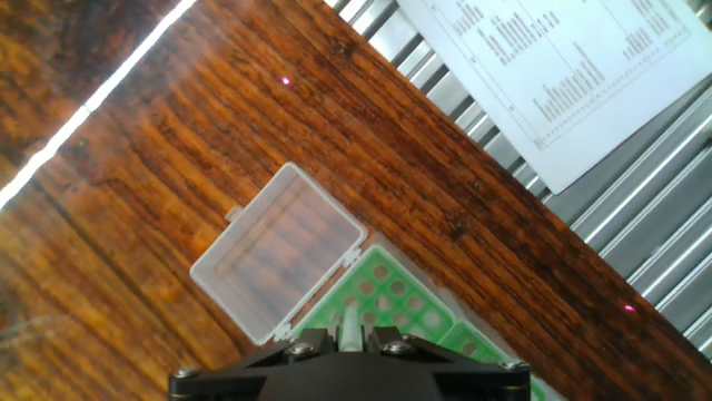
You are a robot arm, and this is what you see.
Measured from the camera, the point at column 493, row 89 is 0.50 meters away.
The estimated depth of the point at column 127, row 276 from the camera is 0.53 meters.
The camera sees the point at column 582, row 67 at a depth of 0.50 meters.
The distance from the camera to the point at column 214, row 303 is 0.53 meters.
